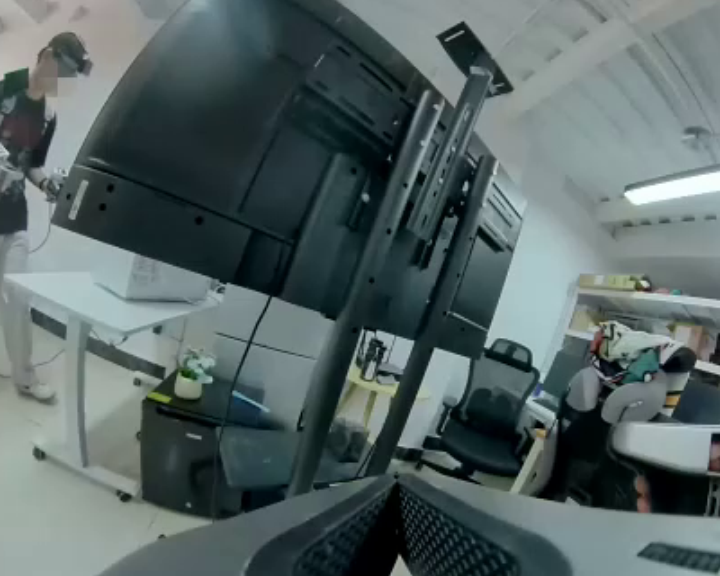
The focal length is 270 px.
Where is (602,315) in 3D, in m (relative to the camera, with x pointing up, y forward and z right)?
(-0.206, 2.182, 2.515)

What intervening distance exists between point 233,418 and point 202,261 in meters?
0.768

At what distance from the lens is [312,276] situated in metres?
0.539

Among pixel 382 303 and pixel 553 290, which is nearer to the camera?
pixel 382 303

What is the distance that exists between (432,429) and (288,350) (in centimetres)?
132.9

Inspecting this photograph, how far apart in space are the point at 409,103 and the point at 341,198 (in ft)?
0.821

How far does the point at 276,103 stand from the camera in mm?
484

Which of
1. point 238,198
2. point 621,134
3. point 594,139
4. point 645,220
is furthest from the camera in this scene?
point 645,220

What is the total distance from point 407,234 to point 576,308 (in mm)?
2659

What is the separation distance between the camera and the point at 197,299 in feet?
4.196

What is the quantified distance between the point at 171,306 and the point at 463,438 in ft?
5.890

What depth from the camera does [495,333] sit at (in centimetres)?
207.1

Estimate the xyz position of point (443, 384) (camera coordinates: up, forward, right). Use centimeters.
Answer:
(-71.0, 186.1, 61.3)

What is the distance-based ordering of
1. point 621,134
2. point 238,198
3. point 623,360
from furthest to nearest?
point 621,134
point 623,360
point 238,198

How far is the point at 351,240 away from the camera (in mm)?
565

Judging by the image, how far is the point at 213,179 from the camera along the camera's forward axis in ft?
1.481

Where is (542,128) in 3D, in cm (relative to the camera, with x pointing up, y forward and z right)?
(148.4, 196.6, 153.4)

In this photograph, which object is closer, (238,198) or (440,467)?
(238,198)

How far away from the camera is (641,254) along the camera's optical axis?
2.136 metres

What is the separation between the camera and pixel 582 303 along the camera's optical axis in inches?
89.21

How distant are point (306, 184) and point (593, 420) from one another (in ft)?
3.400

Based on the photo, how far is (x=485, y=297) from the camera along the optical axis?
0.887m

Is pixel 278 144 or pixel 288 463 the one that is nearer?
pixel 278 144
